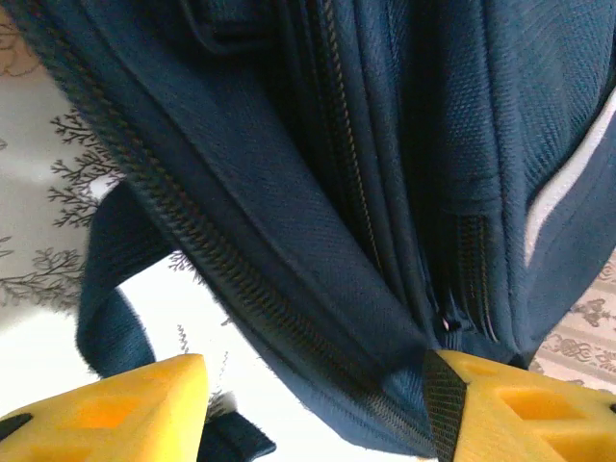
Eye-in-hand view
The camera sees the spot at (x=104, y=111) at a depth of 6.6 cm.
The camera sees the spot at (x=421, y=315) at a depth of 10.0 cm.
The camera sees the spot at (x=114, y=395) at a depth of 7.0 cm.
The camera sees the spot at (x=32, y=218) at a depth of 9.5 cm.
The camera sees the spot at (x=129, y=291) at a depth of 11.8 cm.
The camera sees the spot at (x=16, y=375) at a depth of 10.0 cm.
